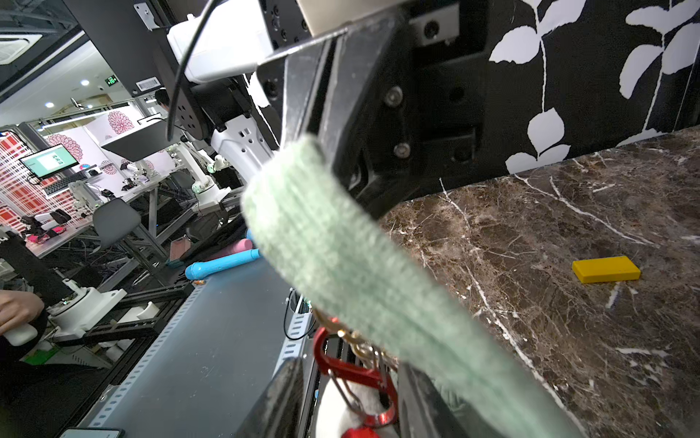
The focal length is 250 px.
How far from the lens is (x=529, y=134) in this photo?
0.582 m

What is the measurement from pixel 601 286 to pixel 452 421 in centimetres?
41.3

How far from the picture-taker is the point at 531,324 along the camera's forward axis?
0.323m

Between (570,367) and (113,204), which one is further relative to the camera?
(113,204)

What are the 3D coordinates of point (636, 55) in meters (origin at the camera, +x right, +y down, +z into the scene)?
(0.570, -0.312, 0.482)

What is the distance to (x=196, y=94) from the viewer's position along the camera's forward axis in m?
0.335

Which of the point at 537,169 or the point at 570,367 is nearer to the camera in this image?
the point at 570,367

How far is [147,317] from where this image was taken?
0.660 m

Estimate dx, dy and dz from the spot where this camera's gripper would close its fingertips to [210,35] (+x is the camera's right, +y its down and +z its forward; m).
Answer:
(-0.133, -0.222, 0.142)

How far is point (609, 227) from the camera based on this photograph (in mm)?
390

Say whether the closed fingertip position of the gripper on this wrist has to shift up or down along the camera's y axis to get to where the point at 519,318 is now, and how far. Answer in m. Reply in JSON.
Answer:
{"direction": "down", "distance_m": 0.067}

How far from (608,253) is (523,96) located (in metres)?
0.358

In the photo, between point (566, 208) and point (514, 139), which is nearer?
point (566, 208)

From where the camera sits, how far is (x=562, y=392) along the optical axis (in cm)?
26.1

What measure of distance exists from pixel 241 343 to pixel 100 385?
1.177 feet

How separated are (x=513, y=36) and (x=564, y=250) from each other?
0.405 meters

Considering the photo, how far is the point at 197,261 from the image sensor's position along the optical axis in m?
0.747

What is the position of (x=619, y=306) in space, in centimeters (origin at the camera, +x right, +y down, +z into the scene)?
(33.8, 9.4, 30.3)

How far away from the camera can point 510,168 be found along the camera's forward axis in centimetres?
62.8

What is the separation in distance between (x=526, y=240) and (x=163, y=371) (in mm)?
733

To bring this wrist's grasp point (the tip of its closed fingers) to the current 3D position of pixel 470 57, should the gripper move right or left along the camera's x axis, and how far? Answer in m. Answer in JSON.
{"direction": "right", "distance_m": 0.043}

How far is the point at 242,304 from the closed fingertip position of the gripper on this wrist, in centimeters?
54.2

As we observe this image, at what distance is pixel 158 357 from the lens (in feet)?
1.753

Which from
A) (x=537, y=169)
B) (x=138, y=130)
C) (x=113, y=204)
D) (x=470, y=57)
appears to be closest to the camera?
(x=470, y=57)

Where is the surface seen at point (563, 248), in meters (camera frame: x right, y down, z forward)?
(0.347, 0.034, 0.391)

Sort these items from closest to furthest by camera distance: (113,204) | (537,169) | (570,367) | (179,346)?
(570,367) → (179,346) → (537,169) → (113,204)
